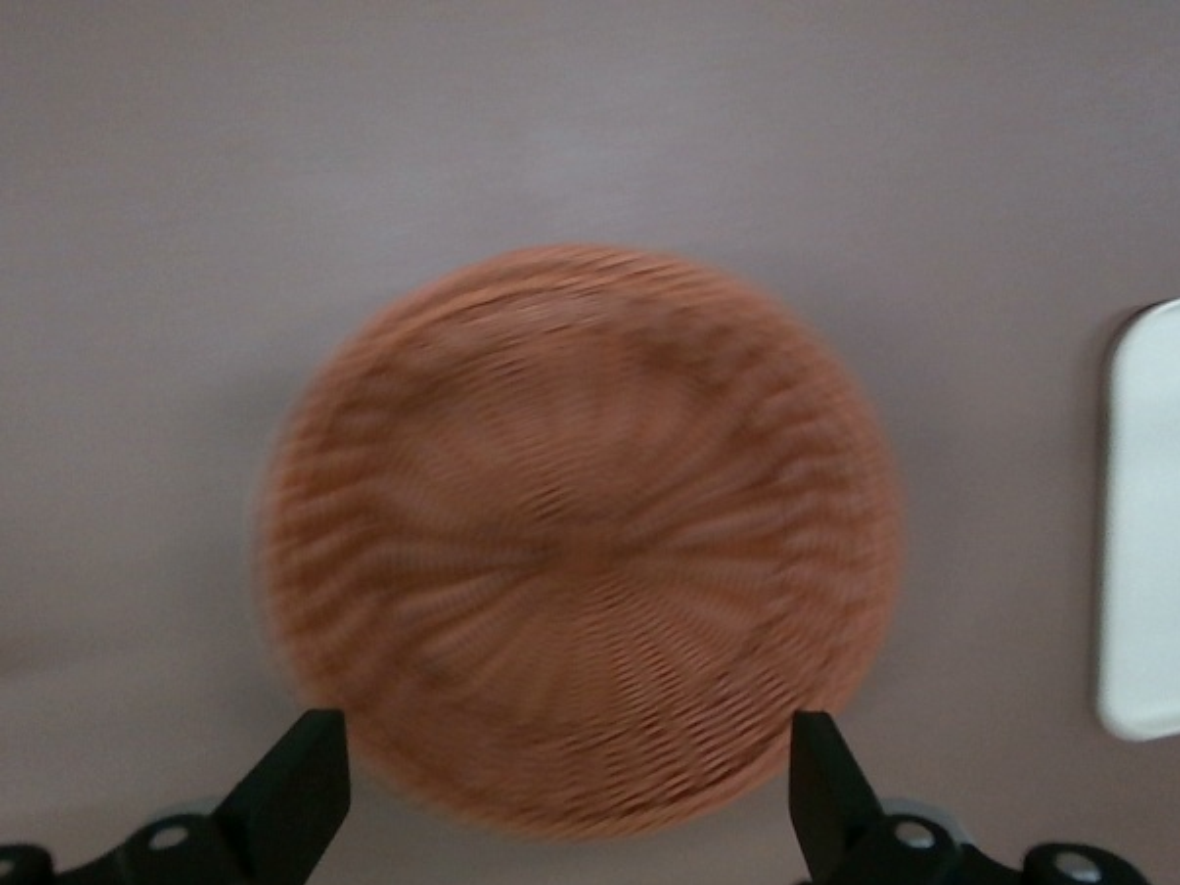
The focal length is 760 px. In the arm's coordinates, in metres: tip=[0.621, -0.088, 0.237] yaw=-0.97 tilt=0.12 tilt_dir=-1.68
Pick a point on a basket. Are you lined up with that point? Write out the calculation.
Basket: at (578, 531)
Where the gripper would land: (564, 477)
Offset right in the image: about 0.006 m
Offset up in the image: about -0.028 m
Image right, in the arm's axes = (cos(yaw), sin(yaw)) = (cos(-0.97), sin(-0.97)) = (0.565, -0.825)
Image up, in the arm's axes = (-sin(yaw), cos(yaw)) = (0.825, 0.565)
Move = offset right * image right + offset up * image up = 0.006 * (0.565, -0.825) + (-0.028) * (0.825, 0.565) = (-0.020, -0.021) m
New position = tip + move = (0.621, -0.088) + (-0.020, -0.021) = (0.601, -0.109) m
Length of the move = sqrt((-0.020)^2 + (-0.021)^2) = 0.029 m
Lined up (within 0.02 m)? 0.029 >= 0.02, so no
